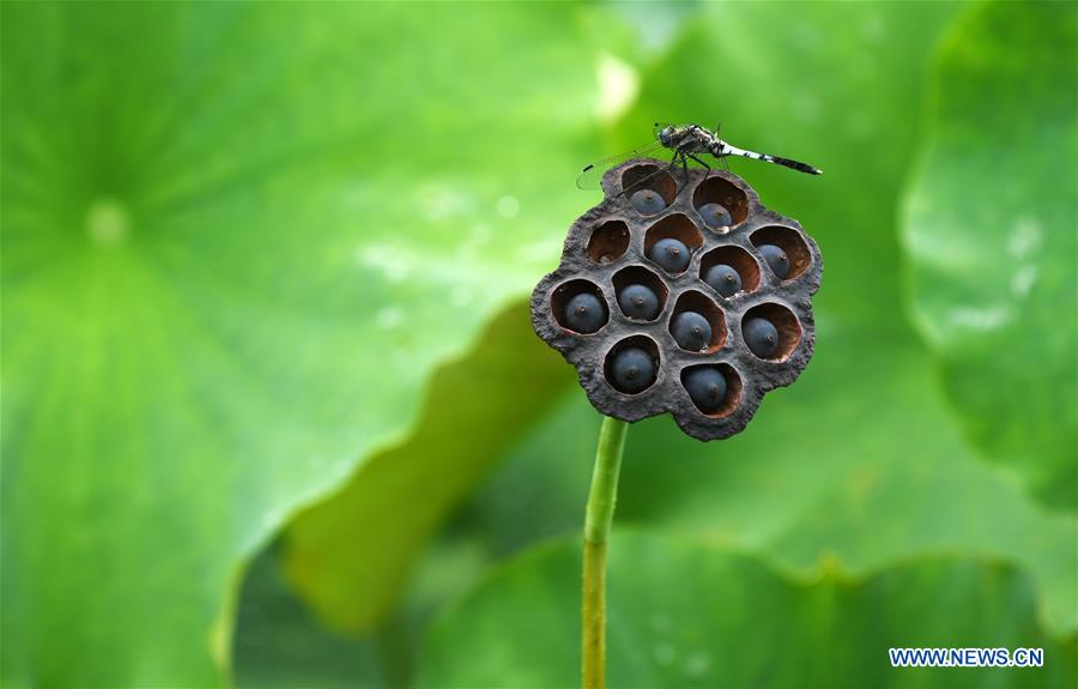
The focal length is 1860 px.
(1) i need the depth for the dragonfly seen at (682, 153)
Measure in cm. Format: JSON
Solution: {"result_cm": 53.4}
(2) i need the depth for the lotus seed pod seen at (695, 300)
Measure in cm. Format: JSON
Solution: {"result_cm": 48.8}
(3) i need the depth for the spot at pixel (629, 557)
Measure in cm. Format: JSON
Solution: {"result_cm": 76.4}
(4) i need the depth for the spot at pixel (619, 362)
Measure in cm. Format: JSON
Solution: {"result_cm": 47.1}
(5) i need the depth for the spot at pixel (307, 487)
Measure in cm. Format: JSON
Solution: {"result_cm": 79.9}
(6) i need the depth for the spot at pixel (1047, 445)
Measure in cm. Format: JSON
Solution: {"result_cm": 76.9}
